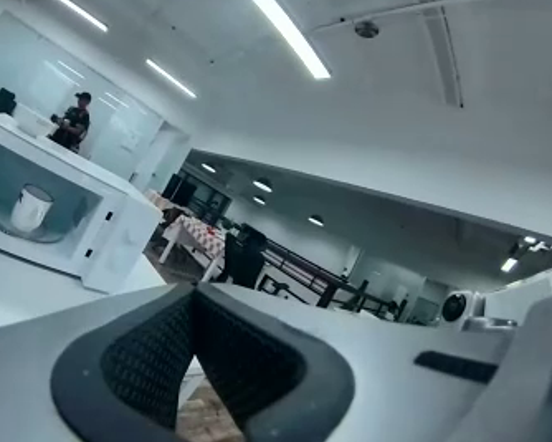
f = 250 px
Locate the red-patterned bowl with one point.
No red-patterned bowl in view, so I can't say.

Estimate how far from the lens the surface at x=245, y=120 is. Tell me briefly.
4.60 metres or so.

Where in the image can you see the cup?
x=33, y=209

